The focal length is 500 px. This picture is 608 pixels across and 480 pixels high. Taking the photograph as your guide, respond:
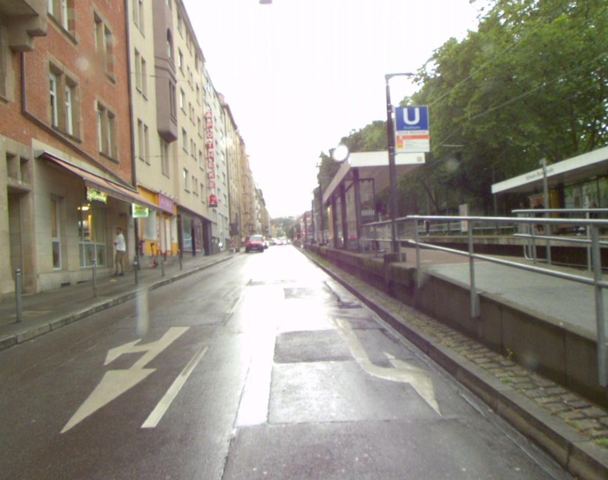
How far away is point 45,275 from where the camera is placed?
548 inches

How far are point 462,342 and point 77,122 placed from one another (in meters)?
15.2

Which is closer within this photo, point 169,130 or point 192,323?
point 192,323

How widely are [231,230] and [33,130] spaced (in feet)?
159

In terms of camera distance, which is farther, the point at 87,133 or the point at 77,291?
the point at 87,133

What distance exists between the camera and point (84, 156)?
16.9 meters

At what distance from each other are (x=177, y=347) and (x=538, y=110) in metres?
27.8

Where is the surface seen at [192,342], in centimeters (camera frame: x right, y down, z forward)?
(-179, 166, 807)

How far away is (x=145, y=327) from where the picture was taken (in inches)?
376

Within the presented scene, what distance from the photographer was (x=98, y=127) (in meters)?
18.6

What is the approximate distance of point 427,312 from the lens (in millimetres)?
7979

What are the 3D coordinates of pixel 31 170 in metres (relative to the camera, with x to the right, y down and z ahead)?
(-7.29, -1.85, 13.42)

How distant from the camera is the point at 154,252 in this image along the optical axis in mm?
24087

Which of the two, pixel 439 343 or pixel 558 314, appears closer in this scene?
pixel 558 314

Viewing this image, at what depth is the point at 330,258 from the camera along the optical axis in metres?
25.1

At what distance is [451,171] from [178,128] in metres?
21.9

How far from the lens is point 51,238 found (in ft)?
48.0

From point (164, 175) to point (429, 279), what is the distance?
75.9ft

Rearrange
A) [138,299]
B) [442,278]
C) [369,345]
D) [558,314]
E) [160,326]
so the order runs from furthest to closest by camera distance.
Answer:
1. [138,299]
2. [160,326]
3. [442,278]
4. [369,345]
5. [558,314]

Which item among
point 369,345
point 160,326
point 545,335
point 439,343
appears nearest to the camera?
point 545,335

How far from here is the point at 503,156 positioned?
41337 millimetres

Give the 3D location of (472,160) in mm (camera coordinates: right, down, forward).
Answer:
(12811, -6066, 37969)

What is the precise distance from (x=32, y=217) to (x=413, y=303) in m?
10.5
